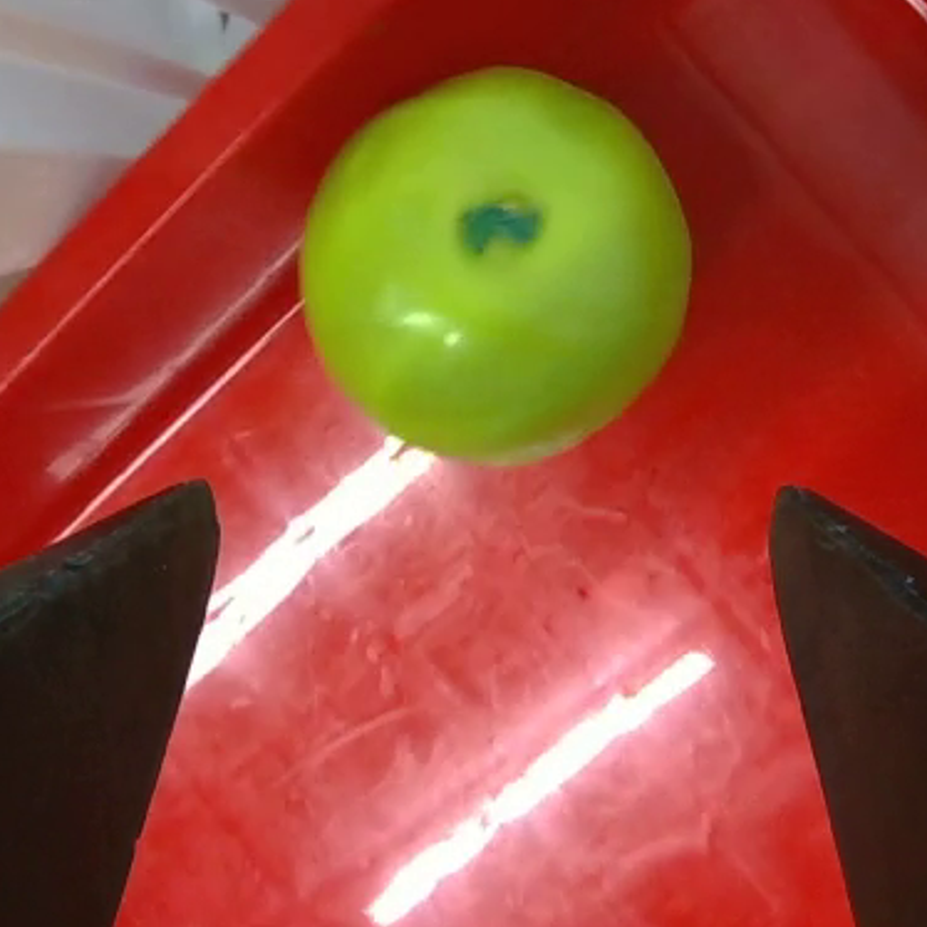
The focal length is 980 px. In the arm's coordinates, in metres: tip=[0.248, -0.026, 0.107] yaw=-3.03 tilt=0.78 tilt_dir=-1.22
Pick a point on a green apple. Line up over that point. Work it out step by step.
Green apple: pixel (494, 266)
Going straight down, the gripper lands at: (546, 462)
Gap right in the image ≈ -0.004 m
Gap up in the image ≈ 0.038 m
Image right, in the arm's axes = (cos(yaw), sin(yaw)) = (cos(-3.03), sin(-3.03)) = (-0.994, -0.111)
Image up, in the arm's axes = (-sin(yaw), cos(yaw)) = (0.111, -0.994)
Move = gap right × image right + gap up × image up = -0.004 × (-0.994, -0.111) + 0.038 × (0.111, -0.994) = (0.008, -0.037) m
New position = tip + move = (0.248, -0.026) + (0.008, -0.037) = (0.256, -0.063) m
Length of the move = √(0.008² + (-0.037)²) = 0.038 m
Lined up to begin with (within 0.02 m)? 0.038 ≥ 0.02, so no
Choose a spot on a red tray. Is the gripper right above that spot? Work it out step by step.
Red tray: pixel (900, 174)
Going straight down, the gripper lands at: (546, 462)
Gap right in the image ≈ 0.070 m
Gap up in the image ≈ 0.059 m
Image right, in the arm's axes = (cos(yaw), sin(yaw)) = (cos(-3.03), sin(-3.03)) = (-0.994, -0.111)
Image up, in the arm's axes = (-sin(yaw), cos(yaw)) = (0.111, -0.994)
Move = gap right × image right + gap up × image up = 0.070 × (-0.994, -0.111) + 0.059 × (0.111, -0.994) = (-0.063, -0.066) m
New position = tip + move = (0.248, -0.026) + (-0.063, -0.066) = (0.185, -0.092) m
Length of the move = √((-0.063)² + (-0.066)²) = 0.091 m
Lined up (within 0.02 m)? 0.091 ≥ 0.02, so no
